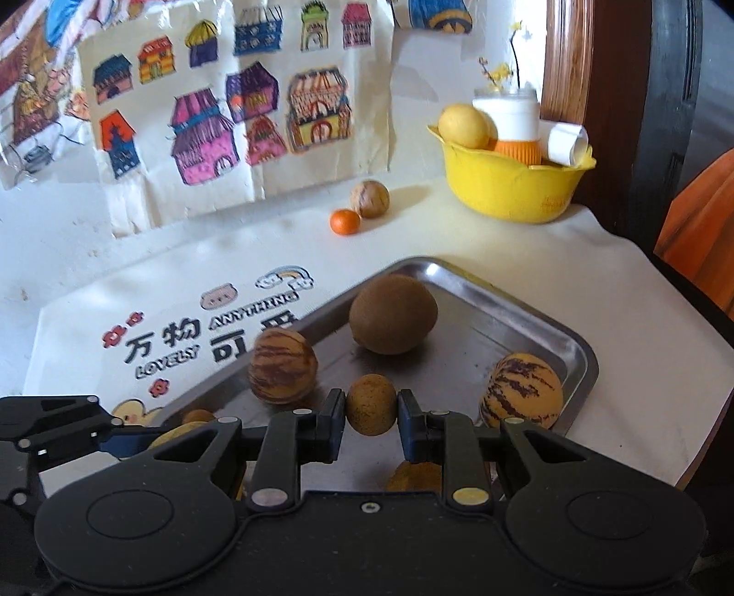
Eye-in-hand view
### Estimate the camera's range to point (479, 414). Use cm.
Estimated at 21.9 cm.

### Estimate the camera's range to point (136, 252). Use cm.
Estimated at 37.0 cm.

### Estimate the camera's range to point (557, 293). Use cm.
Estimated at 30.5 cm.

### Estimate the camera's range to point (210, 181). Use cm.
Estimated at 35.6 cm.

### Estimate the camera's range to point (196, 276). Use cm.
Estimated at 34.9 cm.

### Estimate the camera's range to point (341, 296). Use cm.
Estimated at 29.5 cm.

